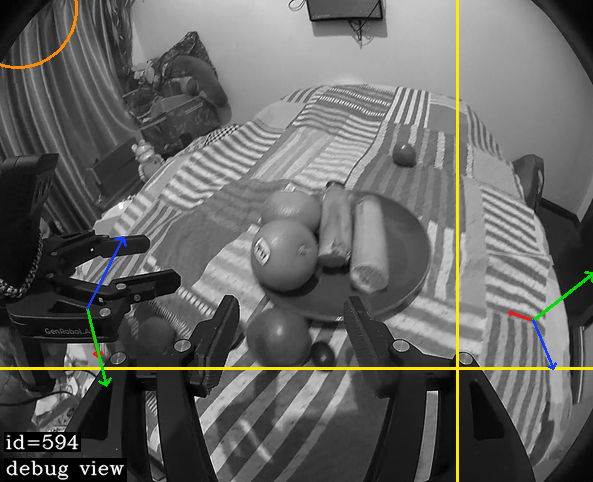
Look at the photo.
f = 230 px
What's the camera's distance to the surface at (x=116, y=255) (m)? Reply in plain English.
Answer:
Looks like 0.171 metres.
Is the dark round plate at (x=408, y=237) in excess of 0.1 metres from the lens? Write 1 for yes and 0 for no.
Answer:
1
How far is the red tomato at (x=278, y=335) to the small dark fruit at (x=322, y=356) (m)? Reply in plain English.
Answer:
roughly 0.040 metres
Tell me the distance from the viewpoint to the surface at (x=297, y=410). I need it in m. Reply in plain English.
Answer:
0.131 metres from the camera.
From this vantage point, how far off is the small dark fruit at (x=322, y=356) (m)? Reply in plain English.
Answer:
The depth is 0.161 metres.
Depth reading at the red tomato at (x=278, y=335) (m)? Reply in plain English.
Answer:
Roughly 0.155 metres.
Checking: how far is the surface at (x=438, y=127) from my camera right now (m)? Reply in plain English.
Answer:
Maybe 0.395 metres.
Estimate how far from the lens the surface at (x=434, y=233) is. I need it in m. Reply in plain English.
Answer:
I'd estimate 0.242 metres.
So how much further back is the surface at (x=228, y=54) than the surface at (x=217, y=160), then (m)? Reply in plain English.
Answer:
By about 0.682 metres.
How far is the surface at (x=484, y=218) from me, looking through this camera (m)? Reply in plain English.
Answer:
I'd say 0.239 metres.
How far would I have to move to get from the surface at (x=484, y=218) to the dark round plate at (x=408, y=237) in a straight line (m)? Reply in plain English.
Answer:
Roughly 0.151 metres.
